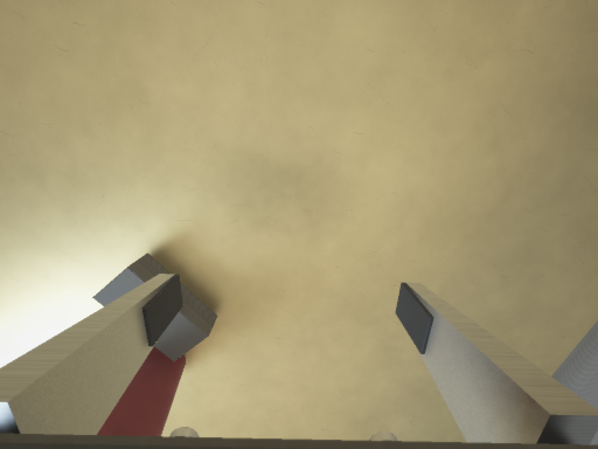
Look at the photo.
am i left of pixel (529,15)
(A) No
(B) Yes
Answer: (B) Yes
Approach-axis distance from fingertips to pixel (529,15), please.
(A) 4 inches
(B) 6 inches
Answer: (A) 4 inches
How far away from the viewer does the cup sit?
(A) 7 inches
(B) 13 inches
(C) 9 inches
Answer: (A) 7 inches
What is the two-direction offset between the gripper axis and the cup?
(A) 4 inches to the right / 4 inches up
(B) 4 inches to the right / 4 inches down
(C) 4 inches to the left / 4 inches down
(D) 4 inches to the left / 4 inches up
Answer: (C) 4 inches to the left / 4 inches down
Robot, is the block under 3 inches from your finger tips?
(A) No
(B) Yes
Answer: (A) No
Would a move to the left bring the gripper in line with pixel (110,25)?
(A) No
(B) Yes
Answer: (B) Yes
